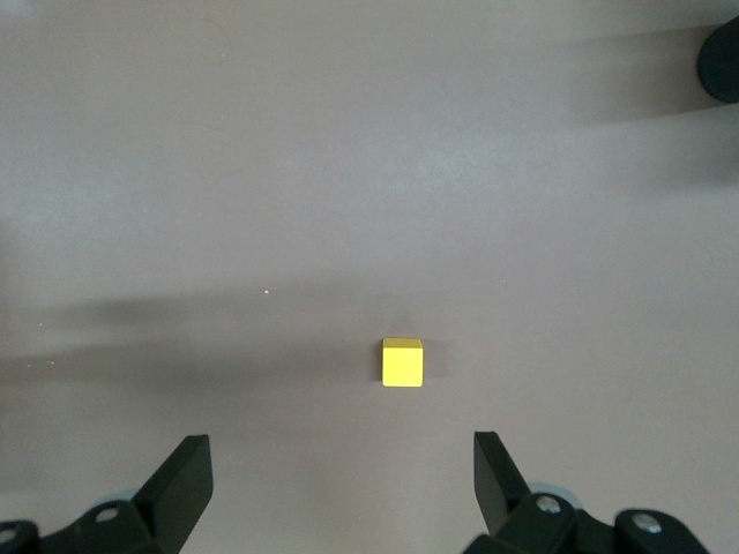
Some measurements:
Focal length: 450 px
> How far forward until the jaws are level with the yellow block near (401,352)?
Estimated 38.3 centimeters.
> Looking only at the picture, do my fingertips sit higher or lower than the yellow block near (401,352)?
In the picture, the fingertips appear lower than the yellow block near (401,352).
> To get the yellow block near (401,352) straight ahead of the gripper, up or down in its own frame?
The gripper should go down.
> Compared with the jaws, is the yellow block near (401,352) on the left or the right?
It's right for the yellow block near (401,352).
